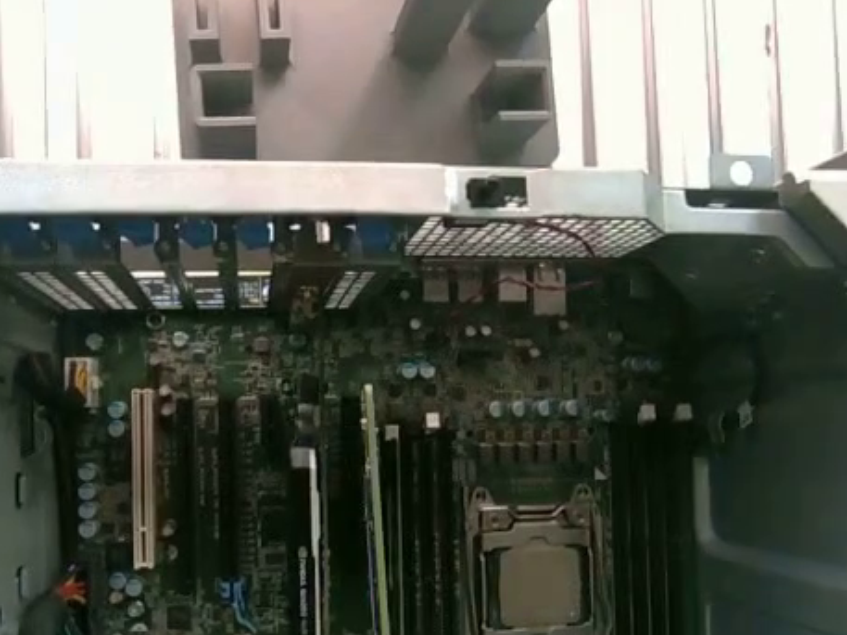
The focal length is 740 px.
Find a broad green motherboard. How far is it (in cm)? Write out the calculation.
Location: (532, 463)
Opposite edges: (81, 538), (688, 517)
Size in the image = √((688 - 81)² + (538 - 517)²) = 607 px
Physical size ≈ 31.6 cm
Depth = focal length × physical size / size in the image = 740 × 31.6 / 607 = 38.5 cm
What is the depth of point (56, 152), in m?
0.38
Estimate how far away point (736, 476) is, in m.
0.37
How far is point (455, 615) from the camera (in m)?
0.38
